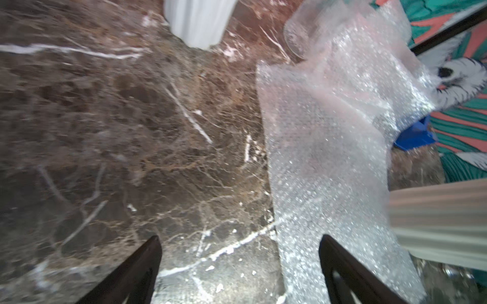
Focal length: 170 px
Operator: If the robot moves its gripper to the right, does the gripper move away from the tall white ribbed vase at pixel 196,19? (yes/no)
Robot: yes
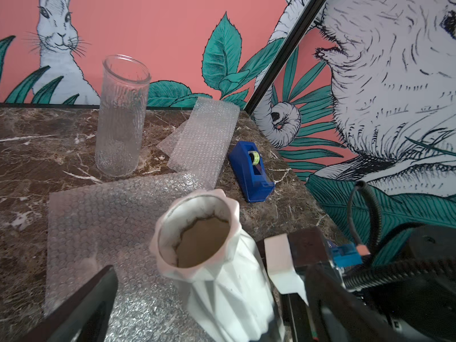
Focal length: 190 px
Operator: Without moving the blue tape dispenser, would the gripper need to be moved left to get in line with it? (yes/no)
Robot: no
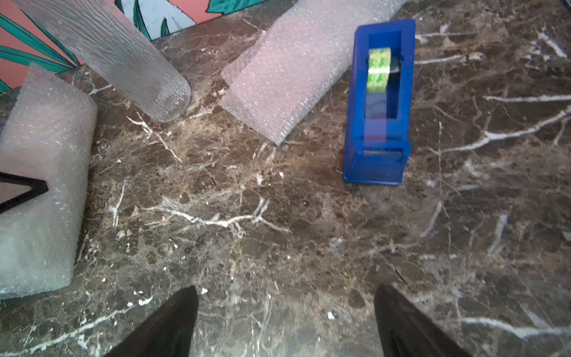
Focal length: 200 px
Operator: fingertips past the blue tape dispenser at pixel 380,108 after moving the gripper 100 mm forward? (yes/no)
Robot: no
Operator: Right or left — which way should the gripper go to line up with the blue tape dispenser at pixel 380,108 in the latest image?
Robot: right
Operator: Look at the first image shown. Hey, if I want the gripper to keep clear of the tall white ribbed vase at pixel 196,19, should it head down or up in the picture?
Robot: down
